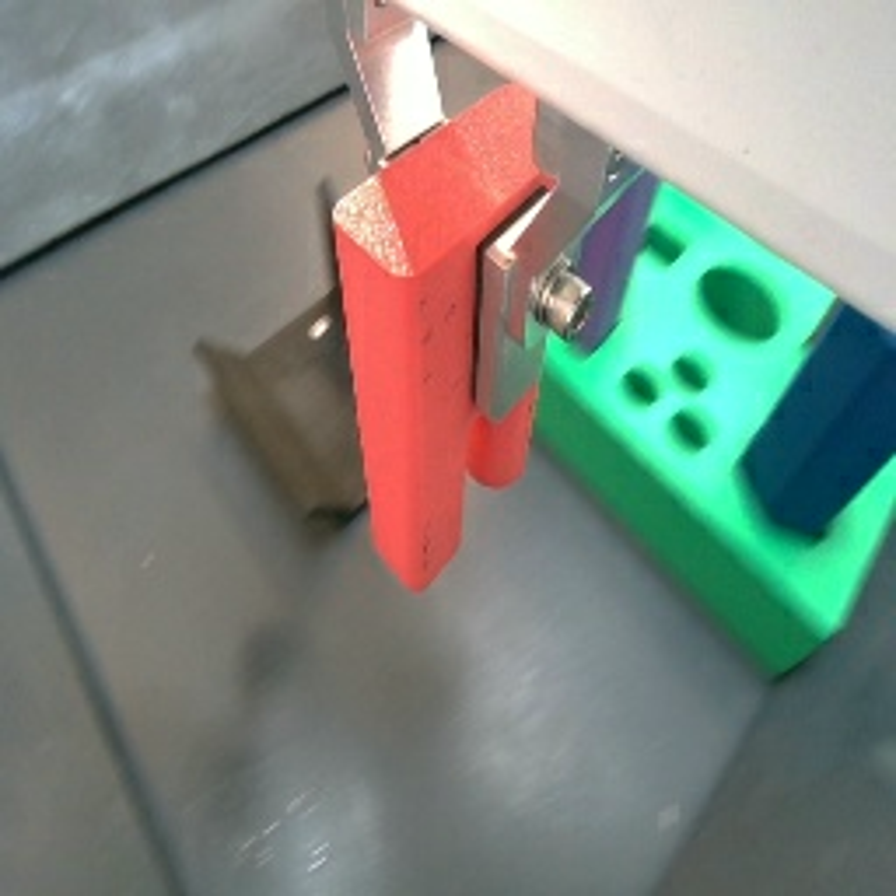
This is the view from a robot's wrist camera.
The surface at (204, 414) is 0.0 centimeters above the tabletop.
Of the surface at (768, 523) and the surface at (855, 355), the surface at (855, 355) is higher.
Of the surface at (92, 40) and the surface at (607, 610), the surface at (607, 610) is lower.
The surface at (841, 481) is 8.6 centimeters above the tabletop.
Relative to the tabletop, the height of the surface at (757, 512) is 5.0 centimeters.
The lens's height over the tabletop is 28.4 centimeters.
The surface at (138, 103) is 4.0 centimeters above the tabletop.
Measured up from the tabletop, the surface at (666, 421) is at 5.0 centimeters.
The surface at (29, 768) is 3.3 centimeters above the tabletop.
